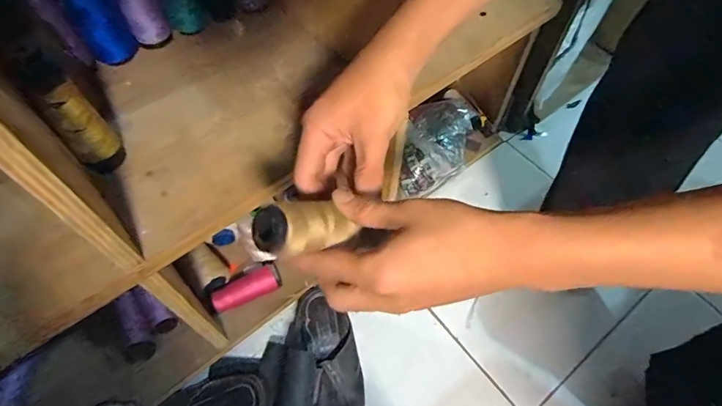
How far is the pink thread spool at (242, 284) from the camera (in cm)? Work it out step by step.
Endpoints: (211, 301), (278, 271)
Physical span ≈ 11.9 cm
Apparent span = √((278 - 211)² + (301 - 271)²) = 73 px
Focal length ≈ 410 px
Depth = focal length · physical span / apparent span = 410 · 11.9 / 73 = 66.8 cm
